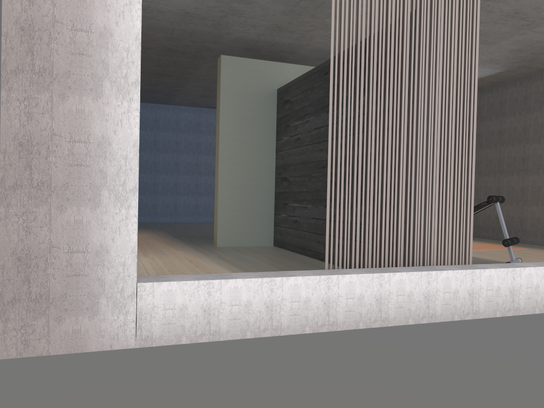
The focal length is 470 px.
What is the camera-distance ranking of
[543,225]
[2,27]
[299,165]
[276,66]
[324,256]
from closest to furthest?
[2,27], [324,256], [299,165], [276,66], [543,225]

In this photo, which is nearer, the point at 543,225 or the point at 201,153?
the point at 543,225

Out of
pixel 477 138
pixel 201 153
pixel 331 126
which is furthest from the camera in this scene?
pixel 201 153

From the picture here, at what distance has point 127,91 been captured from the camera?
2.19m

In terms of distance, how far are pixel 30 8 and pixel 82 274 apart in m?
1.19

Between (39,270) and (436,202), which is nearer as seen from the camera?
(39,270)

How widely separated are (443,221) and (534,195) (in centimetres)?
541

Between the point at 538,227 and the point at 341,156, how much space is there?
457cm

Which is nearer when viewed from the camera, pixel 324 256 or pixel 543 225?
pixel 324 256

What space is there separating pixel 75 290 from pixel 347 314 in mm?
1421

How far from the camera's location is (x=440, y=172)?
3.10m

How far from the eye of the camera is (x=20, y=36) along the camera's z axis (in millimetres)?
2038

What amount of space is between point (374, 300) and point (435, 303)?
0.43 meters

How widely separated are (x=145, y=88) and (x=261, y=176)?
4.30 m

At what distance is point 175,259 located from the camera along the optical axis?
4.92 m

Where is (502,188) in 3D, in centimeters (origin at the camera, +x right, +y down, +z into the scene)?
(398, -26, 815)

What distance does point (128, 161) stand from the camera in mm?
2206

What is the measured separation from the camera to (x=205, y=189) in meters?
11.5

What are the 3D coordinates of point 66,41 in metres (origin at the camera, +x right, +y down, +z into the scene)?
(-0.92, -0.73, 2.10)

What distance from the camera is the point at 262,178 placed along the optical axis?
639 centimetres

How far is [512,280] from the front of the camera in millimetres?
3044

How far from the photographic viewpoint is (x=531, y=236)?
7582mm

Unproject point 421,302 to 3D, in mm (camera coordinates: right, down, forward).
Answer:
(890, 587, 2804)
